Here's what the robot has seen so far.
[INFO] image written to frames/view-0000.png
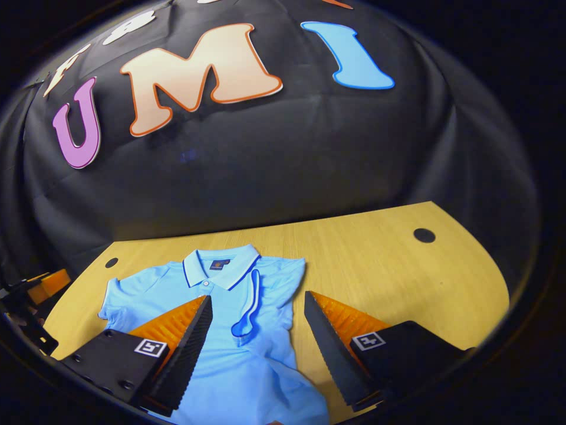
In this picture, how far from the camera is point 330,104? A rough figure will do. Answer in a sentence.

The camera is separated from point 330,104 by 33 cm.

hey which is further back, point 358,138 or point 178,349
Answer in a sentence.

As for point 358,138 and point 178,349, the farther away is point 358,138.

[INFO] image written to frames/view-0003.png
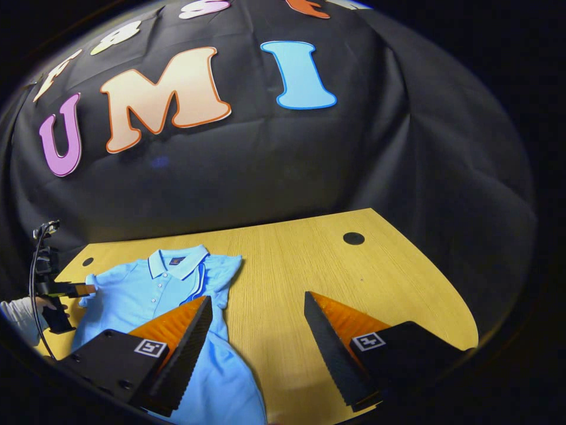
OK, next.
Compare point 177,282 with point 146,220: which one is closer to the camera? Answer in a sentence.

In this photo, of point 177,282 and point 146,220, the one closer to the camera is point 177,282.

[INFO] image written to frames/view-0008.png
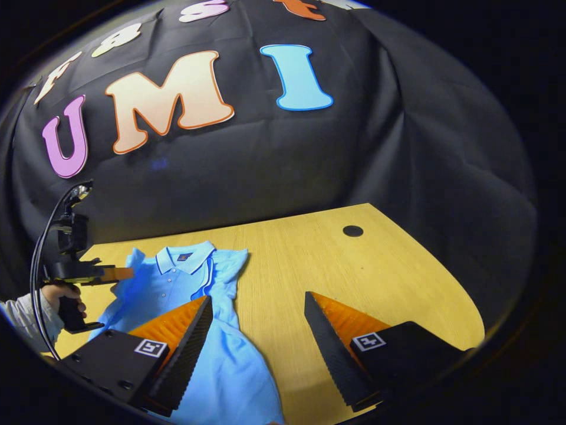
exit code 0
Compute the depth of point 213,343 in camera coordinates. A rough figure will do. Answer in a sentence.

The camera is separated from point 213,343 by 21 cm.

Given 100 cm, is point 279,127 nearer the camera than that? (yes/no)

yes

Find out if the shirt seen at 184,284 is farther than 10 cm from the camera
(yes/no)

yes

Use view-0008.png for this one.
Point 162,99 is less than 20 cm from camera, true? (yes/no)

no

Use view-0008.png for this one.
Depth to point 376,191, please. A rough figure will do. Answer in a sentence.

In camera coordinates, point 376,191 has a depth of 66 cm.

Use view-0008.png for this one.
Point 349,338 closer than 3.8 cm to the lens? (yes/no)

no

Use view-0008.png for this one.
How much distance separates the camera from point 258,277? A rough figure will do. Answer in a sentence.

Point 258,277 lies at roughly 36 cm from the camera.

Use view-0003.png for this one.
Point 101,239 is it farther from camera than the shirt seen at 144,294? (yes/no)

yes

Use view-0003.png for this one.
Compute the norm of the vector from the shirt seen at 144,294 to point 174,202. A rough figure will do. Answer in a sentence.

The distance separating the shirt seen at 144,294 and point 174,202 is roughly 30 cm.

